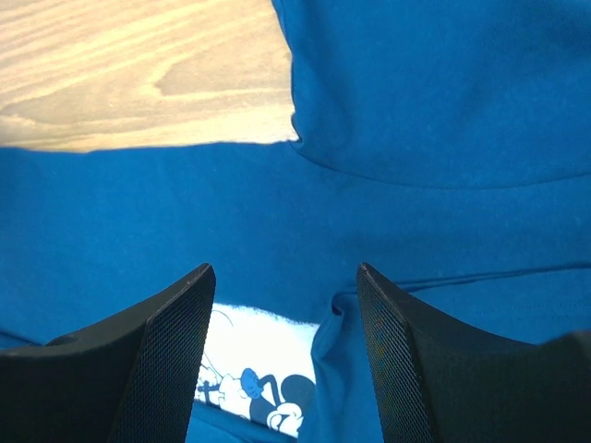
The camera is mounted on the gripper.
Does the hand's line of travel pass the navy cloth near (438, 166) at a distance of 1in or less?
No.

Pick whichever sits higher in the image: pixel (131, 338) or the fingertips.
The fingertips.

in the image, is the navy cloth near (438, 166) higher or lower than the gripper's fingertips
Higher.

